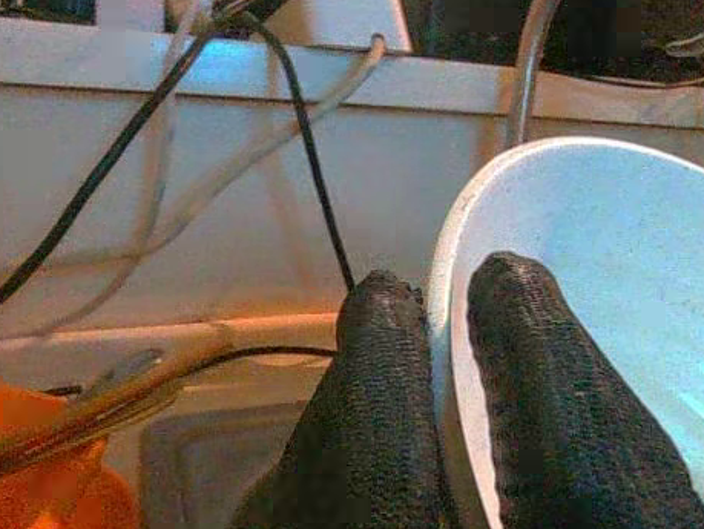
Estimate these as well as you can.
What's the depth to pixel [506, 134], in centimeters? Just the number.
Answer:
44.7
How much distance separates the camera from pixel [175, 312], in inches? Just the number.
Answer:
17.9
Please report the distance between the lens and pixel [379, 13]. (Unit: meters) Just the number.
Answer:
0.400
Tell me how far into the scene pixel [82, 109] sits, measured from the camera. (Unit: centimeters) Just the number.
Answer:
38.9
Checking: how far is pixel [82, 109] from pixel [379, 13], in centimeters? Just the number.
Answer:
19.4
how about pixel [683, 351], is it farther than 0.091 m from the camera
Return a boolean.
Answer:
true
